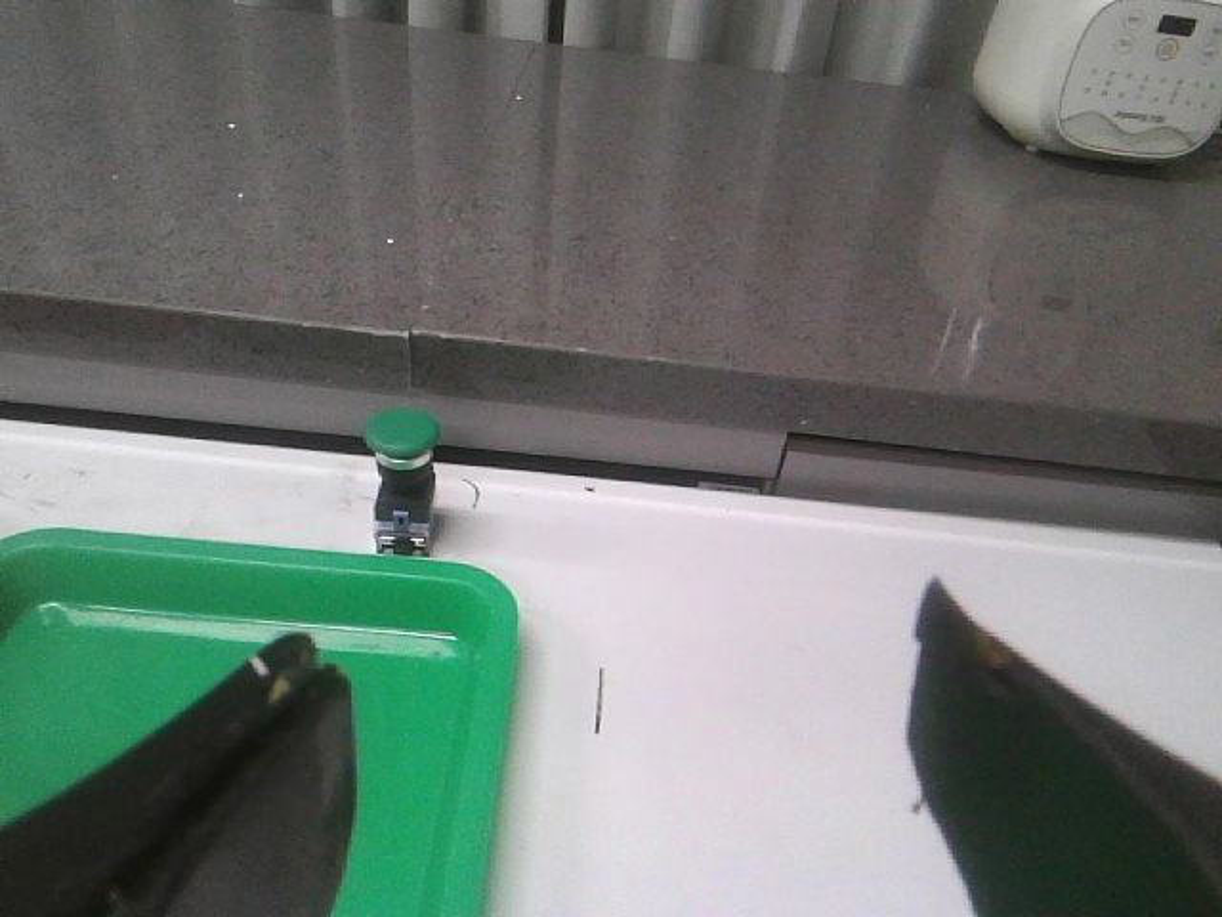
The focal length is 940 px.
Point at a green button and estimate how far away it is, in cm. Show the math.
Position in the image: (401, 434)
Endpoints: (365, 434), (440, 434)
Apparent size = 440 - 365 = 75 px
Actual size ≈ 3.7 cm
Depth = focal length * actual size / apparent size = 940 * 3.7 / 75 = 46.4 cm
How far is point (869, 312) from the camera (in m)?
0.599
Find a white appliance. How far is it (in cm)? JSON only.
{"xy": [1083, 77], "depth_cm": 80.0}
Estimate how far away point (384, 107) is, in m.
0.818
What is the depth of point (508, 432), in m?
0.576
